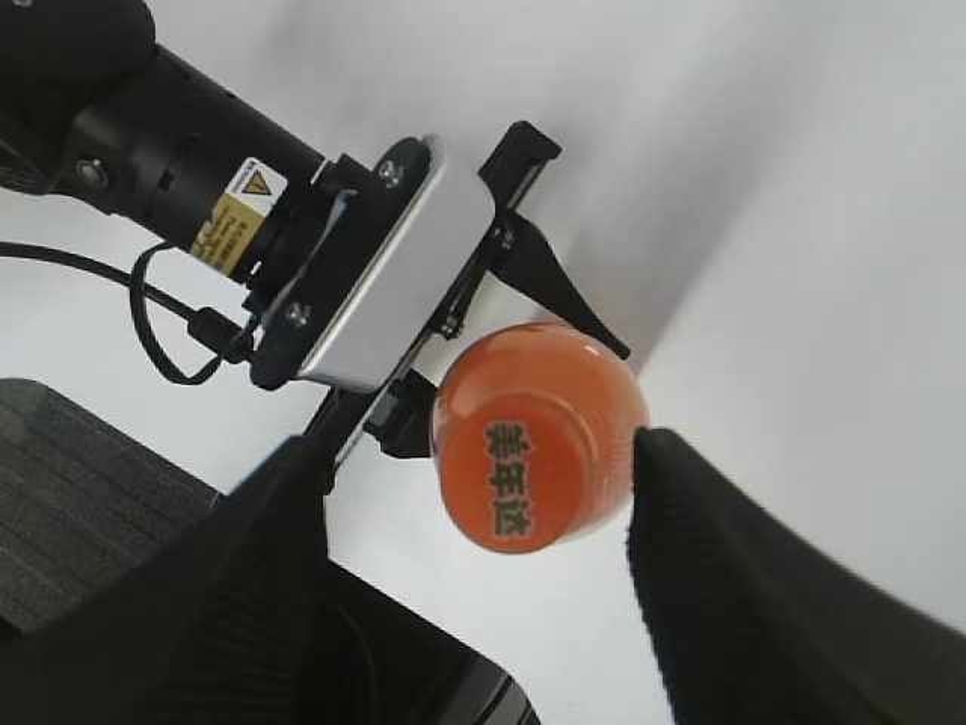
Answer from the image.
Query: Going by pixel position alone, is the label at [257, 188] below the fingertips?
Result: no
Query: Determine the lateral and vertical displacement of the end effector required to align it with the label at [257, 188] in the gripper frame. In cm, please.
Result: 6.9 cm to the left, 1.7 cm up
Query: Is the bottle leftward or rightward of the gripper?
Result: right
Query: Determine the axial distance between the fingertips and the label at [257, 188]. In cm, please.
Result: 14.0 cm
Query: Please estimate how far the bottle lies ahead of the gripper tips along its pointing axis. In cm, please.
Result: 2.4 cm
